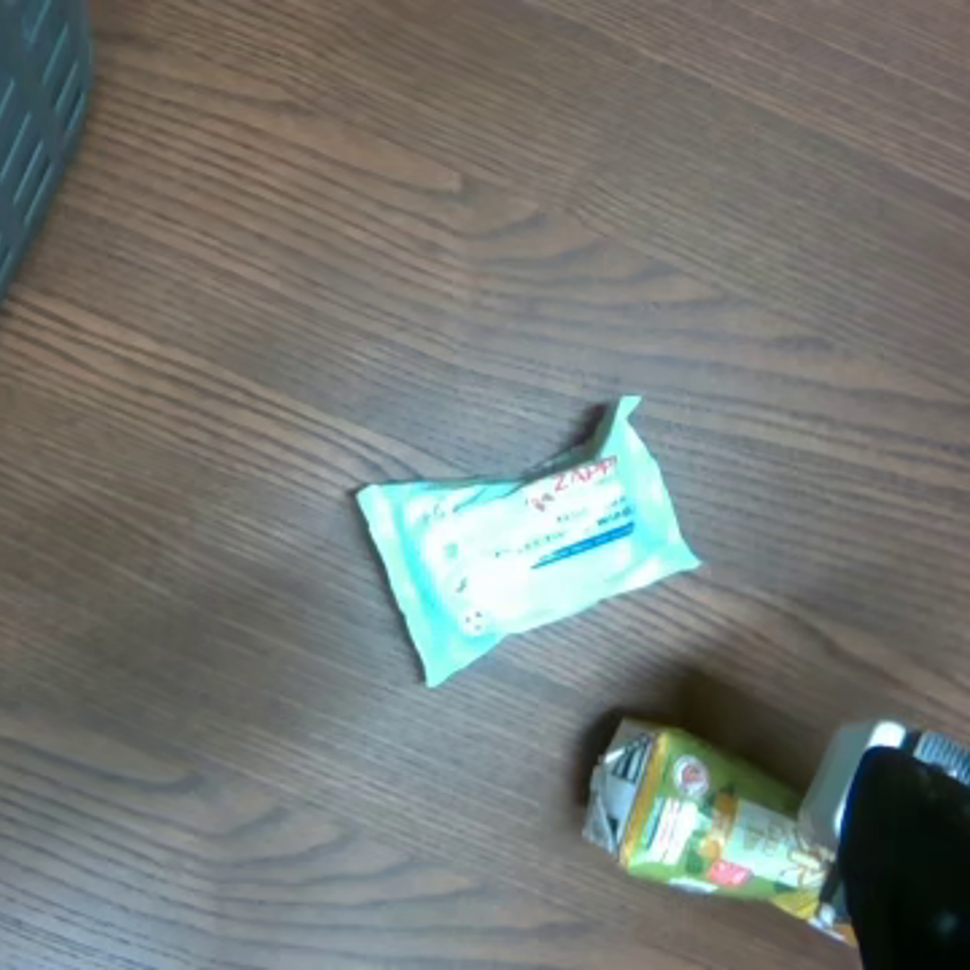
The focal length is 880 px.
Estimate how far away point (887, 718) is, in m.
0.393
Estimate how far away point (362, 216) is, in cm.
38.2
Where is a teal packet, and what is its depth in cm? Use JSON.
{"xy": [507, 553], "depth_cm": 35.0}
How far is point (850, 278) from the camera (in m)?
0.402
